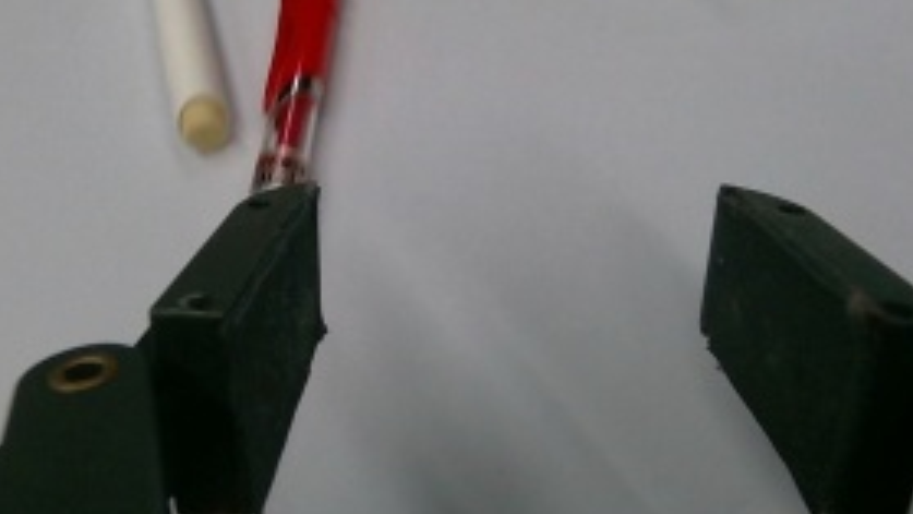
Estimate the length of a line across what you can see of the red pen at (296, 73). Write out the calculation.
Real size: about 1.7 cm
Opposite edges: (268, 69), (327, 79)
Apparent size = sqrt((327 - 268)^2 + (79 - 69)^2) = 60 px
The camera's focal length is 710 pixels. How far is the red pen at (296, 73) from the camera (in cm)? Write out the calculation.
Distance = focal length * real size / apparent size = 710 * 1.7 / 60 = 20.1 cm
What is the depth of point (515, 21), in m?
0.20
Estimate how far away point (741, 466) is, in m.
0.13
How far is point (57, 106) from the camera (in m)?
0.20
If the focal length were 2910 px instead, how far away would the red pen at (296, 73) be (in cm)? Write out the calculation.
Distance = focal length * real size / apparent size = 2910 * 1.7 / 60 = 82.5 cm
